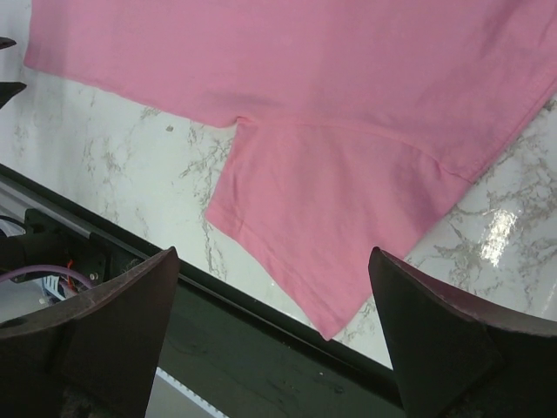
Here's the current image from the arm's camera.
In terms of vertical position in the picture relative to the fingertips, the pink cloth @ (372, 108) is further up.
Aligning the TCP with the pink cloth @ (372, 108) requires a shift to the right.
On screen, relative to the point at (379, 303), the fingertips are higher.
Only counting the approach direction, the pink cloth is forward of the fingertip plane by 161mm.
